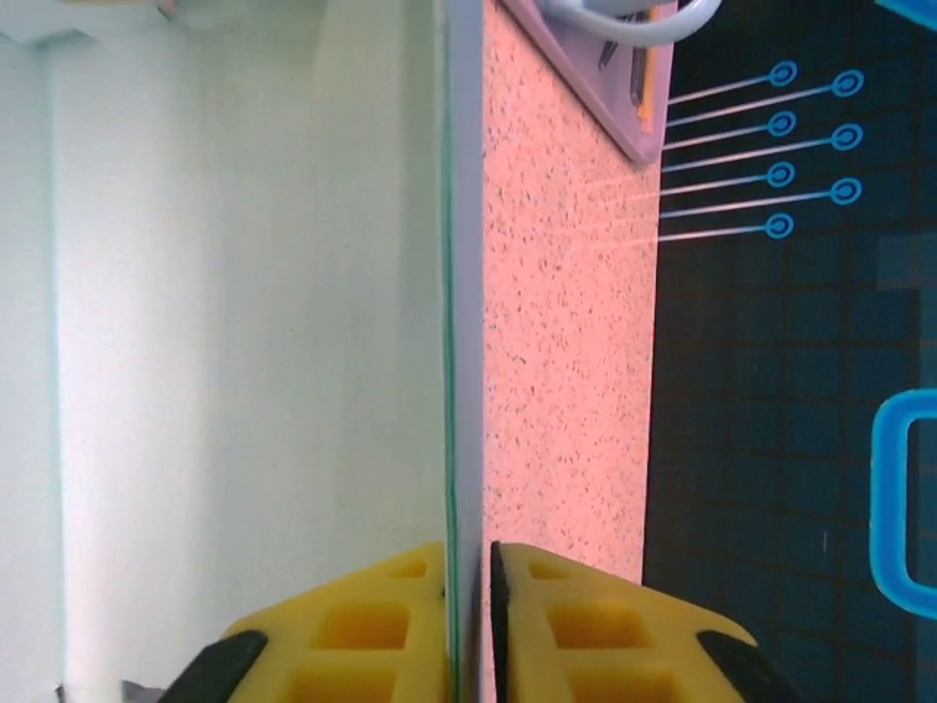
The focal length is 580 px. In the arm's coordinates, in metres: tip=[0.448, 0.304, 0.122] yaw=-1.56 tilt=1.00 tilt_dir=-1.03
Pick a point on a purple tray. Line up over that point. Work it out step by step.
Purple tray: at (574, 50)
Where the gripper would land: (164, 479)
Gap right in the picture: about 0.228 m
Gap up in the picture: about 0.209 m
Picture right, in the arm's axes = (cos(yaw), sin(yaw)) = (cos(-1.56), sin(-1.56)) = (0.011, -1.000)
Picture up, in the arm's axes = (-sin(yaw), cos(yaw)) = (1.000, 0.011)
Move = gap right * picture right + gap up * picture up = 0.228 * (0.011, -1.000) + 0.209 * (1.000, 0.011) = (0.212, -0.226) m
Target = tip + move = (0.448, 0.304) + (0.212, -0.226) = (0.660, 0.078) m
Distance to move = sqrt(0.212^2 + (-0.226)^2) = 0.310 m
Already lined up (within 0.02 m)? 0.310 >= 0.02, so no
